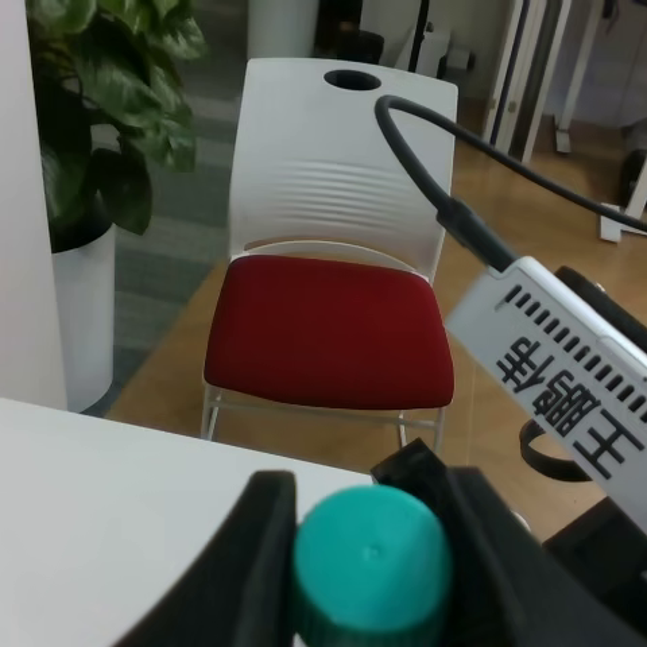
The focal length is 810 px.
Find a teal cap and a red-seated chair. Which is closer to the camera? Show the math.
Teal cap: pixel (371, 564), depth: about 10.1 cm
Red-seated chair: pixel (332, 324), depth: about 128.5 cm
Compare the depths: 10.1 < 128.5
Closer: teal cap
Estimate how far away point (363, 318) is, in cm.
131.4
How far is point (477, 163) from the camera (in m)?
3.215
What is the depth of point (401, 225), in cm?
143.3
